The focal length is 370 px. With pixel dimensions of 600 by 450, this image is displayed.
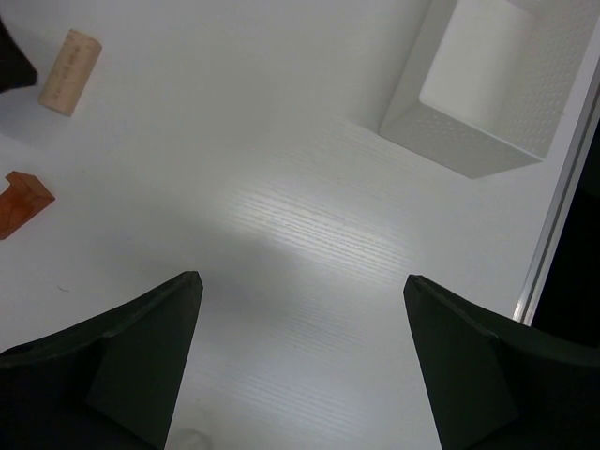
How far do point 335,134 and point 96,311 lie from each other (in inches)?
11.45

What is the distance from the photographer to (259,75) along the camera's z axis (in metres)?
0.369

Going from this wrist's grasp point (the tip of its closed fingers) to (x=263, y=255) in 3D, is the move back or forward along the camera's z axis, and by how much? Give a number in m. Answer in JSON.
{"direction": "forward", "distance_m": 0.220}

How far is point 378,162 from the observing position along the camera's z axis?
0.384 m

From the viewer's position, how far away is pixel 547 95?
32.9cm

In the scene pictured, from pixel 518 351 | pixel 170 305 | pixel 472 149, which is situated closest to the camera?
pixel 518 351

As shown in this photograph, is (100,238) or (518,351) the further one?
(100,238)

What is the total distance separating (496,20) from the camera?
400 mm

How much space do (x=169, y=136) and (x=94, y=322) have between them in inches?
11.83

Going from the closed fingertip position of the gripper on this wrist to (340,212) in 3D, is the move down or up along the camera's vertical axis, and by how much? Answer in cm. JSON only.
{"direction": "up", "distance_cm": 3.9}

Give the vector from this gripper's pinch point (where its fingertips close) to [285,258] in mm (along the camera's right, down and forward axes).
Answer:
(-19, 7, 222)

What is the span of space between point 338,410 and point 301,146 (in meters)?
0.272

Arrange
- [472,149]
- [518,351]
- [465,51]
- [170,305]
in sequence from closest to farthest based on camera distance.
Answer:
[518,351]
[170,305]
[472,149]
[465,51]

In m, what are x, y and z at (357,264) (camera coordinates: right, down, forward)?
(0.052, 0.036, 0.380)

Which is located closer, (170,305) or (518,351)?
(518,351)

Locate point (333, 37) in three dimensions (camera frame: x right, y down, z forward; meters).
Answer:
(0.027, -0.198, 0.379)

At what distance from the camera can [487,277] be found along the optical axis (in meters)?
0.398

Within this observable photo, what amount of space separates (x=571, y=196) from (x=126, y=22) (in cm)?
50.6

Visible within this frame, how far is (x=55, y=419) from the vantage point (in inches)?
2.52

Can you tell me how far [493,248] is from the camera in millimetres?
399

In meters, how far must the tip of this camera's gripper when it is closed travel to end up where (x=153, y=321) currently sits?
0.061

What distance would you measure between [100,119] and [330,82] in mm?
228

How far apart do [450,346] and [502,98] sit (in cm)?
38.9

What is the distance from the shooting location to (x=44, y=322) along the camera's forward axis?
342 mm

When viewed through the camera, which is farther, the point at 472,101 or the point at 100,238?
the point at 472,101

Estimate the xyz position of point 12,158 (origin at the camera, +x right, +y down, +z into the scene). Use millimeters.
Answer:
(-274, -66, 340)

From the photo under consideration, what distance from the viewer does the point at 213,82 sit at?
36.4 cm
